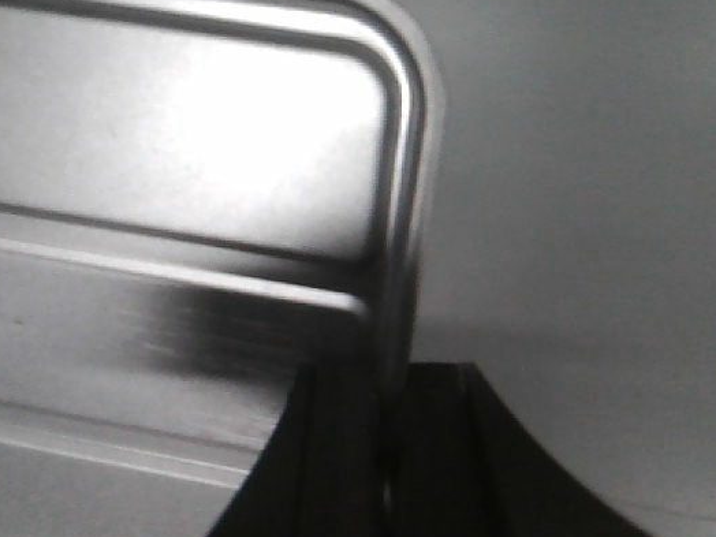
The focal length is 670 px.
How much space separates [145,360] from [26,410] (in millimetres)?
30

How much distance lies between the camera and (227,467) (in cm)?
14.4

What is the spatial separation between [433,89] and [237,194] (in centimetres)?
4.1

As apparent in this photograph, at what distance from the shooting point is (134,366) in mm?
134

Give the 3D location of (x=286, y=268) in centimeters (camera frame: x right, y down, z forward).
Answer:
(-1.3, 0.0, 12.8)

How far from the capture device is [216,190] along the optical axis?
0.417 feet

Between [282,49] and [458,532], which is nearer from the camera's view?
[458,532]

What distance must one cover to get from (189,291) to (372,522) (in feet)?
0.206

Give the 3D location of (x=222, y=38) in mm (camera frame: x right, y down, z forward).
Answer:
(-24, -41, 119)

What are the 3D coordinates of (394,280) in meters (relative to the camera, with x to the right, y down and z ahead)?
(0.007, 0.002, 0.121)

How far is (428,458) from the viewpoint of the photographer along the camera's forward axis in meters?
0.093

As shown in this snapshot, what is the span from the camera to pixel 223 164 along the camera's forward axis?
0.126 m

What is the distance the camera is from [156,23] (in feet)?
0.391

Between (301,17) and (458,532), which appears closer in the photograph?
(458,532)

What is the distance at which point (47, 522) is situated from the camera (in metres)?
0.158

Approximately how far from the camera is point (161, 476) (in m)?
0.148

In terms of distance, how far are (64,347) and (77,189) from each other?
3.1 cm

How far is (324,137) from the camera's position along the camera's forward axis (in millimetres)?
120

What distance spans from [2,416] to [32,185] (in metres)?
0.049

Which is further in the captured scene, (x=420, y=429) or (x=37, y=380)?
(x=37, y=380)
